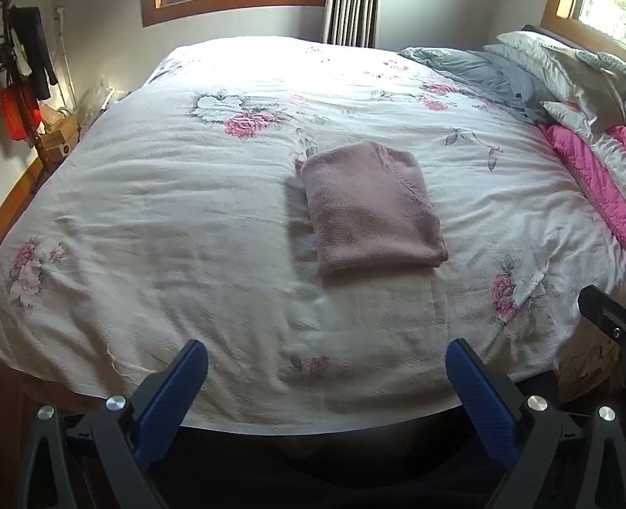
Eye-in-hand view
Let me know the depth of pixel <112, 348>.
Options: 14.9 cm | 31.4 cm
31.4 cm

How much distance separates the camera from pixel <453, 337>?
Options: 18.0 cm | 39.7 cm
39.7 cm

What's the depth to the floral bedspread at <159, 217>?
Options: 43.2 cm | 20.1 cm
43.2 cm

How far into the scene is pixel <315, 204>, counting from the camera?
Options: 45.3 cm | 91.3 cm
45.3 cm

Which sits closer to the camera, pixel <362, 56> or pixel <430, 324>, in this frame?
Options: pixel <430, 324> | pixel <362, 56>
pixel <430, 324>

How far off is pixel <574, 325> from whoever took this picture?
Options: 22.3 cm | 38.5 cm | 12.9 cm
38.5 cm

